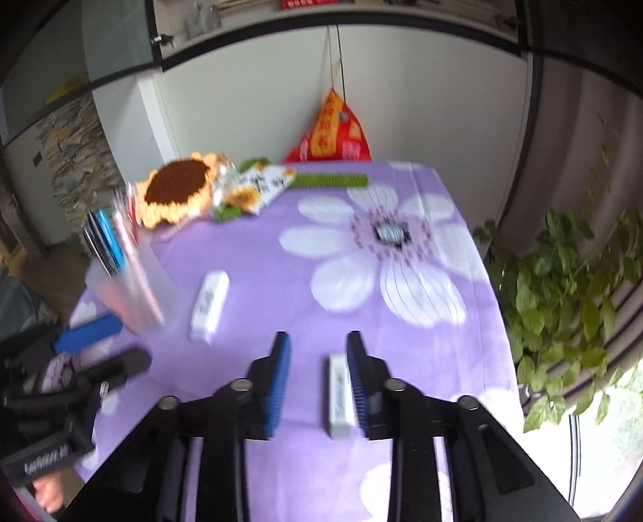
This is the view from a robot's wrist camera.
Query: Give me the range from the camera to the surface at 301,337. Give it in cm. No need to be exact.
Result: 21 centimeters.
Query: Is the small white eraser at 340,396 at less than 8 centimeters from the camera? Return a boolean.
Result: False
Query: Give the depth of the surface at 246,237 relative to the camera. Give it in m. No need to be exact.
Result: 0.31 meters.
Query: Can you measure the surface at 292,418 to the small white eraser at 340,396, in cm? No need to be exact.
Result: 4 centimeters.
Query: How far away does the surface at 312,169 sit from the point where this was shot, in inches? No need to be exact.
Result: 16 inches.
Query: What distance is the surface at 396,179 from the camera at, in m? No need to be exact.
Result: 0.38 meters.
